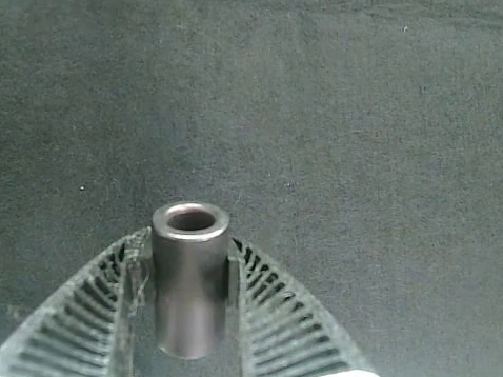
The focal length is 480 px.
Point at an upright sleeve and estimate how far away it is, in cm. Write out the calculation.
Position in the image: (192, 291)
Opposite edges: (190, 202), (190, 359)
Apparent size = 359 − 202 = 157 px
True size ≈ 4.3 cm
Distance from the camera = focal length × true size ÷ apparent size = 480 × 4.3 ÷ 157 = 13.1 cm
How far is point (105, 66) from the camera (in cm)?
25.0
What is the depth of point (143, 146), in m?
0.247
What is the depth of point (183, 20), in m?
0.259
